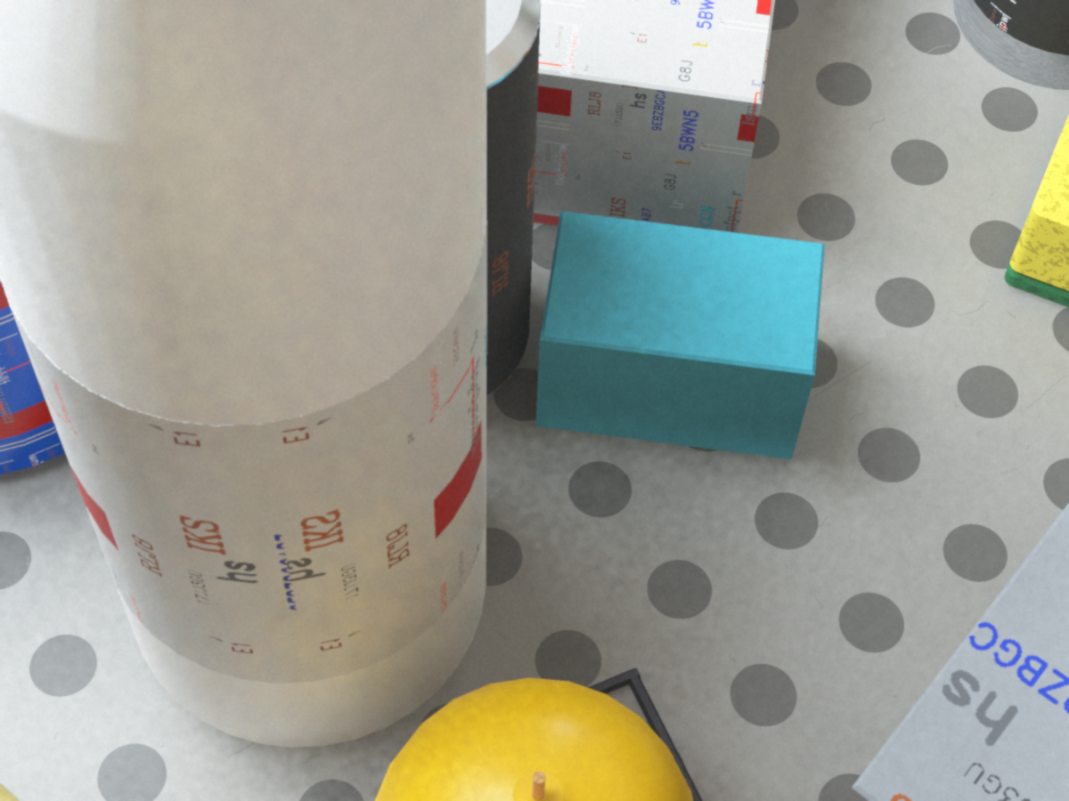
Calculate the distance from the block at (x=679, y=335) to point (x=850, y=52). In cm, please. Format: JSON
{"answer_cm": 14.5}

How far is point (x=459, y=777) located from point (x=1048, y=351) (cm)? Format: JSON
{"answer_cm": 21.8}

nearer the camera? point (x=297, y=452) or the block at (x=679, y=335)
Format: JSON
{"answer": "point (x=297, y=452)"}

How far into the scene is point (x=1048, y=351), counting from the camera (cm)? Format: JSON
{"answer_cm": 53.5}

How far into the scene is point (x=459, y=777), counting from the camera (cm)? Format: JSON
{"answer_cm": 40.8}

Next, the distance between point (x=493, y=716) and point (x=522, y=750). In cm, please. Format: JSON
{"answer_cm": 1.2}

